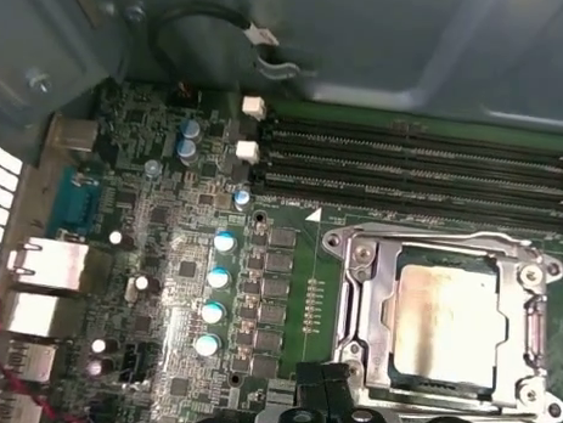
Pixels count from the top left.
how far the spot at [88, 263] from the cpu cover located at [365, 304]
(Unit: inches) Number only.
4.2
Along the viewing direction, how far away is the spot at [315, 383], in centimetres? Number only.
14.2
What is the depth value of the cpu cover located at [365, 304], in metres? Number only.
0.193
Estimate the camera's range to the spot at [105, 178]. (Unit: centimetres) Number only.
21.1
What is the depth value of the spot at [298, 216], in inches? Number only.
8.1
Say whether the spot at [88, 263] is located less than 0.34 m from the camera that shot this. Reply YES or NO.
YES
